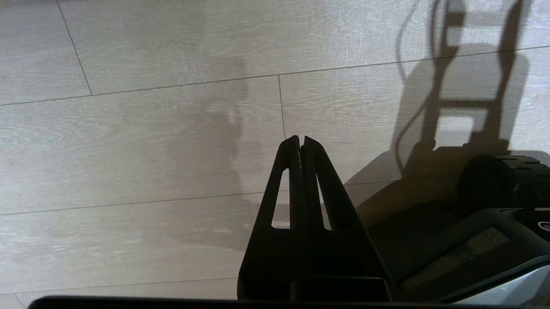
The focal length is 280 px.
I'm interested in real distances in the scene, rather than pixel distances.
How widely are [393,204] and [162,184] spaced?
0.41 m

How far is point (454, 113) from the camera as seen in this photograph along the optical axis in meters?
0.43

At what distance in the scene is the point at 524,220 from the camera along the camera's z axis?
0.29 metres

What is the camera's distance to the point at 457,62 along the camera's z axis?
15.81 inches

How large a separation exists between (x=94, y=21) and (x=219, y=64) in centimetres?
18.0

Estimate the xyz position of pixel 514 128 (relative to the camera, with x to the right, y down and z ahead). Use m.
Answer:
(0.379, -0.046, 0.441)

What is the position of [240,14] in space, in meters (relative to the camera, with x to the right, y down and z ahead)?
(-0.049, -0.195, 0.378)

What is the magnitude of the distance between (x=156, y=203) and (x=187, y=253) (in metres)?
0.12

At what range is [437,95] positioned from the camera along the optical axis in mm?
421

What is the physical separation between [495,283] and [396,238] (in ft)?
0.66

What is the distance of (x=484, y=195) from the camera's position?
1.348 ft

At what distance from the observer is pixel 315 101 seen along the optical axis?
42.7cm

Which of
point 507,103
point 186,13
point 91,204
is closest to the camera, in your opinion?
point 186,13

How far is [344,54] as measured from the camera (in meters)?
0.40

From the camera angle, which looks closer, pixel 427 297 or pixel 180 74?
pixel 427 297

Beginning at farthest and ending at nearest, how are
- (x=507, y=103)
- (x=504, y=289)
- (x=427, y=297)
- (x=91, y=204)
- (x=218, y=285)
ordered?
(x=218, y=285)
(x=91, y=204)
(x=507, y=103)
(x=427, y=297)
(x=504, y=289)

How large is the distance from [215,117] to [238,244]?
0.26 m

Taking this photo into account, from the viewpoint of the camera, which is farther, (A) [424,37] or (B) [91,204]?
(B) [91,204]

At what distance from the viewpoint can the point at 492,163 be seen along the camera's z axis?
16.31 inches

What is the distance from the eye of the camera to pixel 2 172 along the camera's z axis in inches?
19.04

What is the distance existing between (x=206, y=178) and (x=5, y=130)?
0.33 metres

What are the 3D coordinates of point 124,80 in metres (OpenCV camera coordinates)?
(-0.228, -0.116, 0.416)
